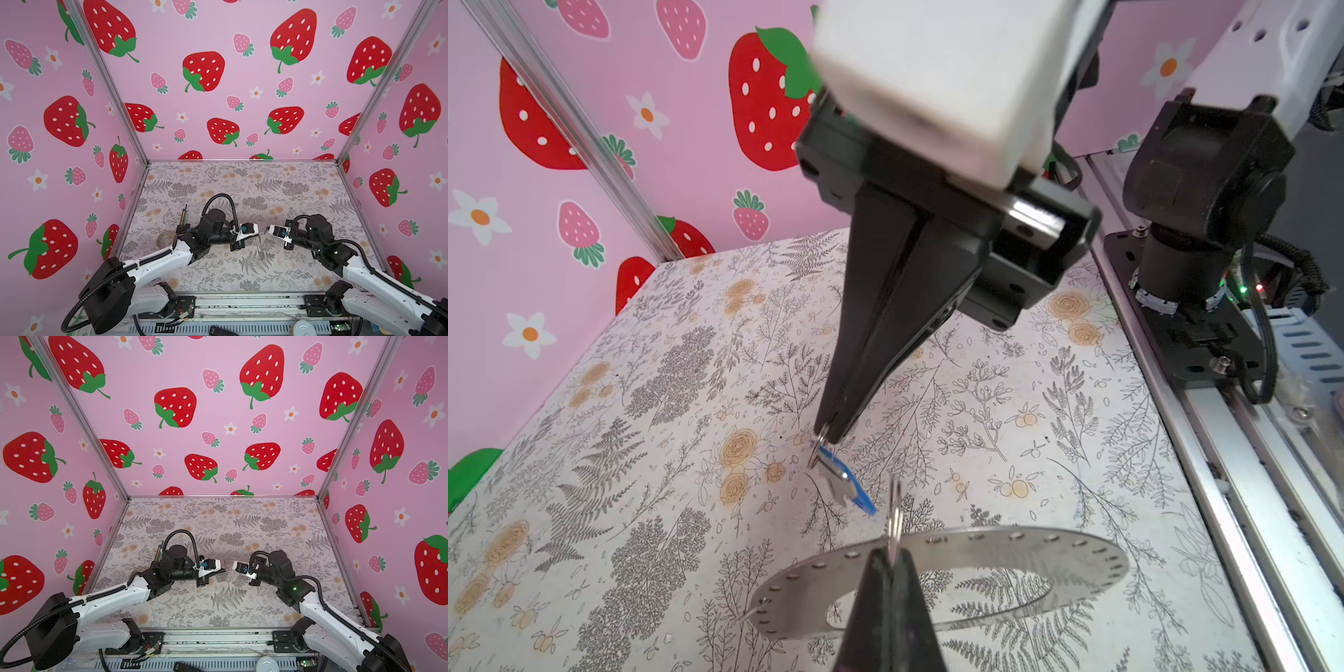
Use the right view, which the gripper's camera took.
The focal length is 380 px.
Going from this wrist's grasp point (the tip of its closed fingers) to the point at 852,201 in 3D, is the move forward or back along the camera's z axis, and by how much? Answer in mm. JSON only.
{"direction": "forward", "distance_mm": 44}

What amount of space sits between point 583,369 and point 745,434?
33.5 cm

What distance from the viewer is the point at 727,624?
25.7cm

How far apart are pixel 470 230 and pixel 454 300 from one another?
0.089 meters

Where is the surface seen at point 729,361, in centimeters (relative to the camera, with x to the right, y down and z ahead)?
(-20.5, 3.0, 45.8)

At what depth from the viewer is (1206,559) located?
22.2 centimetres

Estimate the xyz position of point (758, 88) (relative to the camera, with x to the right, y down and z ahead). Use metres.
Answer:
(-0.199, -0.332, 0.554)

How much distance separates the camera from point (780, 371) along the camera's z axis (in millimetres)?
424

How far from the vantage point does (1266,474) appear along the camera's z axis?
9.76 inches

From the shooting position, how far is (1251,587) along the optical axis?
0.209 m

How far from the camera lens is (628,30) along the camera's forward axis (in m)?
0.524

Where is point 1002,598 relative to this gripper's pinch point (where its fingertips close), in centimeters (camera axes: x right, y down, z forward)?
(6.9, 10.0, 13.9)

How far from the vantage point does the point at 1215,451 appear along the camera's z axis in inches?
10.24

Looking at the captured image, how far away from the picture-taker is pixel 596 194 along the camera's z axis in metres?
0.644

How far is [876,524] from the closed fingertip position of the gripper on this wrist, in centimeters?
20.5

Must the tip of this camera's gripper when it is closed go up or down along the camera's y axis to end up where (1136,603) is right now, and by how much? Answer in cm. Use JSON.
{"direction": "down", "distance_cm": 9.2}

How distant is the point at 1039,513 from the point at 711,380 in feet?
1.228

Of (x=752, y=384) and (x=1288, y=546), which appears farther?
(x=752, y=384)

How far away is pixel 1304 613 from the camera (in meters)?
0.196

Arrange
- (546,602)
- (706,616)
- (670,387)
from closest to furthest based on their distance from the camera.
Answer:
(706,616) → (546,602) → (670,387)

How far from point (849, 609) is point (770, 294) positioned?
0.401 meters

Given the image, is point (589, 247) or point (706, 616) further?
point (589, 247)

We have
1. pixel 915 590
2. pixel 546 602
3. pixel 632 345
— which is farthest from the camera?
pixel 632 345

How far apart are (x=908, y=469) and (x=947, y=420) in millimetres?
52

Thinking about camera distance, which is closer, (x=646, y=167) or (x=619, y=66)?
(x=619, y=66)

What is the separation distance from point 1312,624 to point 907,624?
26.7 centimetres

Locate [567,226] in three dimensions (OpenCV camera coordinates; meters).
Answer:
(-0.516, -0.160, 0.589)
